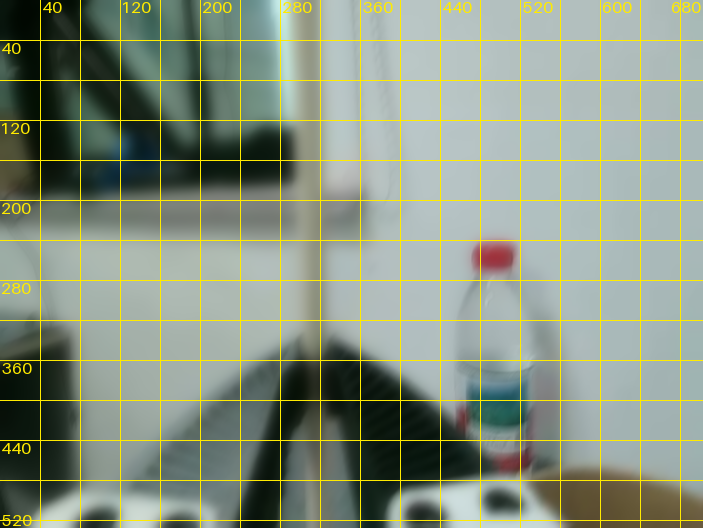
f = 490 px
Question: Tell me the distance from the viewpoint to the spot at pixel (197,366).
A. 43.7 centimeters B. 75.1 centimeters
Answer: B

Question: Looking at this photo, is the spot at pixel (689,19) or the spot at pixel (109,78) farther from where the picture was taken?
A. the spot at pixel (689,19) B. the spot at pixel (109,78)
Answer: B

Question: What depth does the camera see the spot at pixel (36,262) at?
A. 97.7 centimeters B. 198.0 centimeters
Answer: A

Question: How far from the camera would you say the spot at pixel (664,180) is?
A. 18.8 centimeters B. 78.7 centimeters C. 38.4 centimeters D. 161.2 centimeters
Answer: C

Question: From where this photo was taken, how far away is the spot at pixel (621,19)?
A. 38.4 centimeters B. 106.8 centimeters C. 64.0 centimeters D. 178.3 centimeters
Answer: A

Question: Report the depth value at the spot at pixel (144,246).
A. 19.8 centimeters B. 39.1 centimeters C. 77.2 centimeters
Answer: C

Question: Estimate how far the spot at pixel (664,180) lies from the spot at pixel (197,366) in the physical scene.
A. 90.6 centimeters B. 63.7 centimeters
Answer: B

